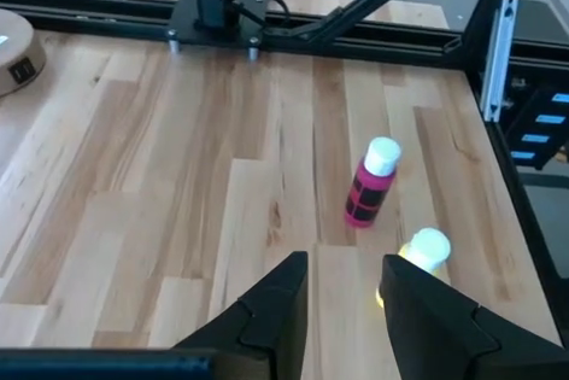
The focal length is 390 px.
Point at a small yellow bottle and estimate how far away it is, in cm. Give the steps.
Pixel: (423, 250)
Opposite edges: (412, 238), (445, 259)
Span in pixels = sqrt((445 - 412)^2 + (259 - 238)^2) = 39 px
Real span ≈ 2.6 cm
Distance from the camera = focal length * real span / span in pixels = 390 * 2.6 / 39 = 26.0 cm
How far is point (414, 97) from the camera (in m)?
0.525
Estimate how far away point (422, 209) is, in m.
0.418
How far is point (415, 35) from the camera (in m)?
0.574
